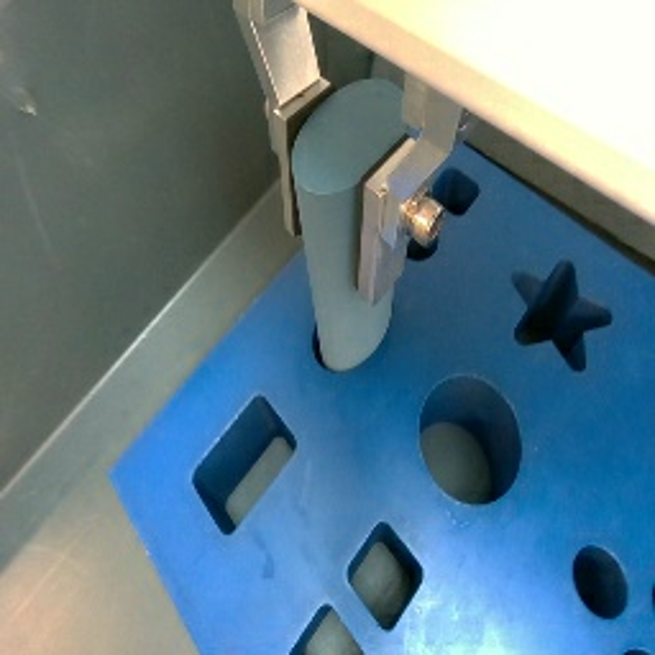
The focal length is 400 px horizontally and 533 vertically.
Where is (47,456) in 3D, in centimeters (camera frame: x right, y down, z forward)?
(-16.6, 5.9, 24.0)

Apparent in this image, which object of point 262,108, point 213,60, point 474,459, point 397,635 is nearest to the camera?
point 397,635

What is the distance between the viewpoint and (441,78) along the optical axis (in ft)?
0.245

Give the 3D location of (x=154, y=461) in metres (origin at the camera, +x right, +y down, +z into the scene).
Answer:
(-0.075, 0.046, 0.181)

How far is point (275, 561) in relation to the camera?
16.1 centimetres

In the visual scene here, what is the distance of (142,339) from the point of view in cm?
26.6

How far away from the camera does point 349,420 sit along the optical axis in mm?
180

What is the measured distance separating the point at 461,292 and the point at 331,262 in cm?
9.3

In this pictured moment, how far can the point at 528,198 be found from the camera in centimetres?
21.5

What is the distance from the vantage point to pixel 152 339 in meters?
0.265

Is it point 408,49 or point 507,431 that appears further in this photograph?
point 507,431

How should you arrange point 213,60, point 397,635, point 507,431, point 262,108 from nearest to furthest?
point 397,635, point 507,431, point 213,60, point 262,108

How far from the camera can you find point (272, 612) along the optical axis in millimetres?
155

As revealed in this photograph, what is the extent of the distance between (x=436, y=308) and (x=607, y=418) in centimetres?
8.0

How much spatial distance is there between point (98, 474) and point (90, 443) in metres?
0.017

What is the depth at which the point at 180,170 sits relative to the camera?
0.812ft

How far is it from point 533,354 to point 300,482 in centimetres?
11.5

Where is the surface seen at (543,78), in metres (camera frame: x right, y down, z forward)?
(0.036, -0.030, 0.064)

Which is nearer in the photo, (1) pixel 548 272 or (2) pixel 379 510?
(2) pixel 379 510

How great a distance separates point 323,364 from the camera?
0.197m

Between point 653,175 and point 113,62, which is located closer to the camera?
point 653,175

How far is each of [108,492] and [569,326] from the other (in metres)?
0.262

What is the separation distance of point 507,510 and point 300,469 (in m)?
0.086
